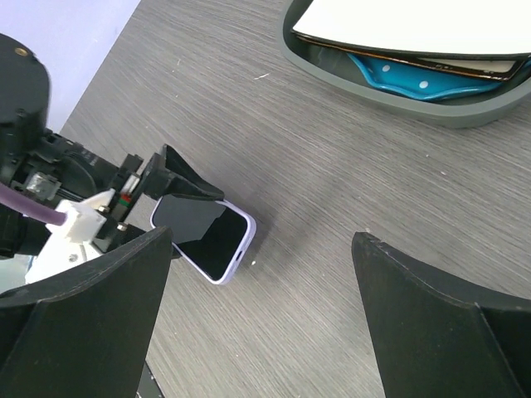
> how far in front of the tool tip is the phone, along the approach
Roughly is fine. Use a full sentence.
The approach depth from the fingertips to the phone is about 105 mm.
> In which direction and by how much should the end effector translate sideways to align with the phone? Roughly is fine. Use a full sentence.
The left/right displacement of the phone relative to the tool tip is 51 mm to the left.
